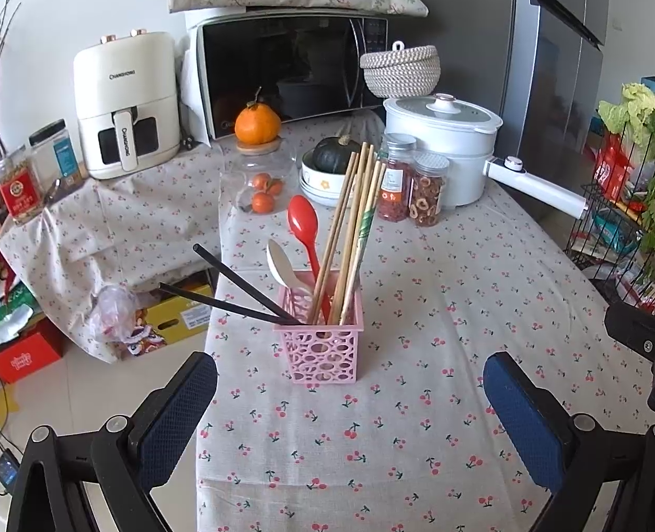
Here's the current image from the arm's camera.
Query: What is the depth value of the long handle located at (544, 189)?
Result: 465 mm
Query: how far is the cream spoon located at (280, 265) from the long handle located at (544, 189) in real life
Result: 480 mm
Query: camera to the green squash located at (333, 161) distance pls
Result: 565 mm
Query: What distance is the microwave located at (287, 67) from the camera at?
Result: 583 mm
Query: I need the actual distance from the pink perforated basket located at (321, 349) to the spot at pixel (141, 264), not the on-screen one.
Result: 537 mm
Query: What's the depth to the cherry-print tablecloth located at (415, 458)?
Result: 260 mm
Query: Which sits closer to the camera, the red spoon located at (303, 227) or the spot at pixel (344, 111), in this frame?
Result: The red spoon located at (303, 227)
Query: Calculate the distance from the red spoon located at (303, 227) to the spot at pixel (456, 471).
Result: 279 mm
